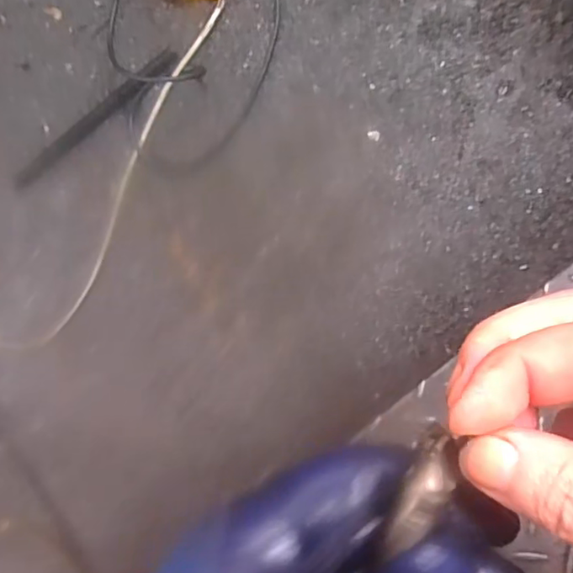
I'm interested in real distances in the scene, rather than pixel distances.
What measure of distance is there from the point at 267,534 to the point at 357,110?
1.856 ft

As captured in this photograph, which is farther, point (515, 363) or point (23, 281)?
point (23, 281)

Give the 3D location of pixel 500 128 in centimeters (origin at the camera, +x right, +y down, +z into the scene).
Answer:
(23.9, -17.6, 63.4)

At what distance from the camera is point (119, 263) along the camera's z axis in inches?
28.10

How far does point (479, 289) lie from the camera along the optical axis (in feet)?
2.120

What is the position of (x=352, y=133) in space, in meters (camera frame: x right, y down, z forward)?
(0.077, -0.175, 0.653)

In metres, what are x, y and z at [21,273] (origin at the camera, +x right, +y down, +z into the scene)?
(-0.340, -0.017, 0.739)

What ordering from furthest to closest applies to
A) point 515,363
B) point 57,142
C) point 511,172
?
point 57,142 > point 511,172 > point 515,363

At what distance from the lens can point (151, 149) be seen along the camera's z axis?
2.243ft

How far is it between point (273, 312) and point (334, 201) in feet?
0.498

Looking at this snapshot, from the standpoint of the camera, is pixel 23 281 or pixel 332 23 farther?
pixel 23 281

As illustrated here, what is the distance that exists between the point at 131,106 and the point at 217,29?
0.433ft

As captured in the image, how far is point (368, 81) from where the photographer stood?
0.648m

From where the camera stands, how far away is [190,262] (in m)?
0.698

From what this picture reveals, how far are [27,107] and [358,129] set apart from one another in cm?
39.7

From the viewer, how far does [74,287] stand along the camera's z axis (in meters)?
0.726

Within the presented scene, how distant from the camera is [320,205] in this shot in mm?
667

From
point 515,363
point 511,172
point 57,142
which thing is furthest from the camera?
point 57,142

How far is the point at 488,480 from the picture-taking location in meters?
0.153

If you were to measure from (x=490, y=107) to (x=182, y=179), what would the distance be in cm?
36.4

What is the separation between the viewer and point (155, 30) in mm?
675

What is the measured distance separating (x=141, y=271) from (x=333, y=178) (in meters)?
0.263
